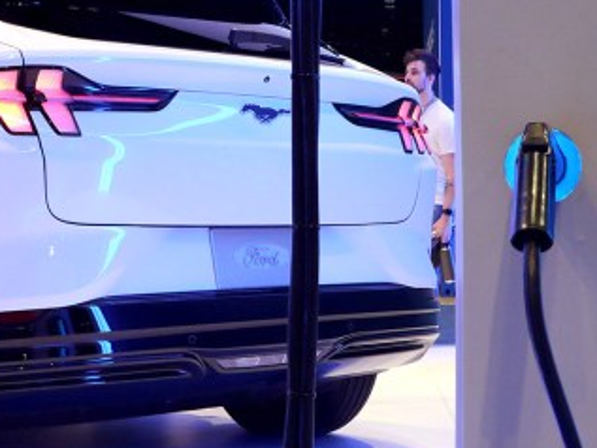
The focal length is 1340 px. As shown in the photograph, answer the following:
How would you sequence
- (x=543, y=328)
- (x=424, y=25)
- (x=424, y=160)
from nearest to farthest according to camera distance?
(x=543, y=328) < (x=424, y=160) < (x=424, y=25)

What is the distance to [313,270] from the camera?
1558mm

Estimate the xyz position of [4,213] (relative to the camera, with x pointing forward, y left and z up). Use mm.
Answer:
(2845, 633, 22)

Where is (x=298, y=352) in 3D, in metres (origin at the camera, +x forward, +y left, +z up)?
(1.58, 0.00, -0.15)

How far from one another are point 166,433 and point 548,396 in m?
3.25

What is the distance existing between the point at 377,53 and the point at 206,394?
552cm

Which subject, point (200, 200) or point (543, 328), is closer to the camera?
point (543, 328)

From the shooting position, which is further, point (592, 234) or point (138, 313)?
point (138, 313)

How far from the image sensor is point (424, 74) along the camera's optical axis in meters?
7.98

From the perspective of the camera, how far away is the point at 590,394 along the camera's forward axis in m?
1.56

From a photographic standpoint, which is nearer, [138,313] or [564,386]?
[564,386]

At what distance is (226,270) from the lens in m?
3.19

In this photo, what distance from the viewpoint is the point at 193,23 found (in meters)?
3.38

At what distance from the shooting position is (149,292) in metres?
3.03

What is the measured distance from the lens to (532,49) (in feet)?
5.09

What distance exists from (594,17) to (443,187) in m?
7.00

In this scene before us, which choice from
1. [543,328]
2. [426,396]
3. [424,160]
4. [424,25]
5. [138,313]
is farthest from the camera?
[424,25]

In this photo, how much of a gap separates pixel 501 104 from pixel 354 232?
1963mm

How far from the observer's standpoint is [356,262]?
3.50 m

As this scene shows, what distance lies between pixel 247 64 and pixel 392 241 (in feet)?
2.23

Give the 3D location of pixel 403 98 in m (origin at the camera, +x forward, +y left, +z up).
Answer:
(3.74, -0.29, 0.35)

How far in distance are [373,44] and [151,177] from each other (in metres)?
5.74

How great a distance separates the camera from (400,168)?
11.9 ft
